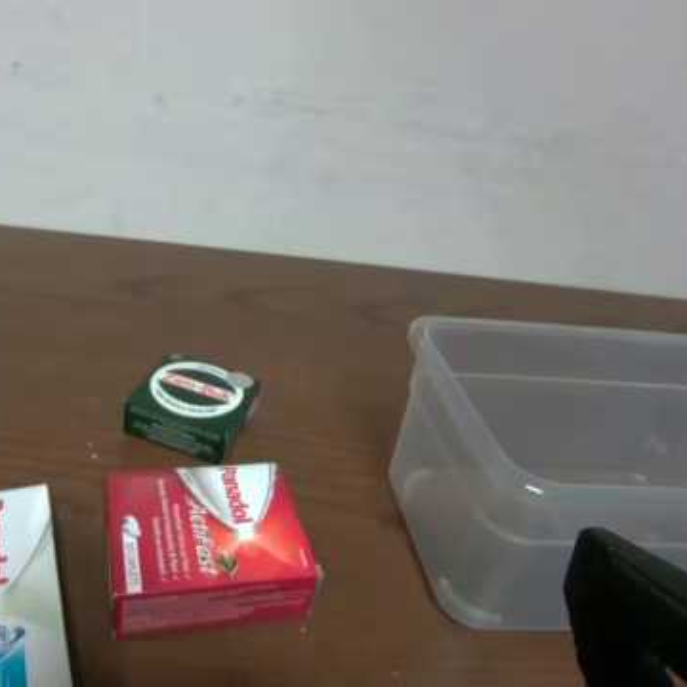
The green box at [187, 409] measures 67 millimeters across.
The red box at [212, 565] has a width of 85 millimeters.
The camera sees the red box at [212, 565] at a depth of 261 millimeters.
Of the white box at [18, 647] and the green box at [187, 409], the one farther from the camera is the green box.
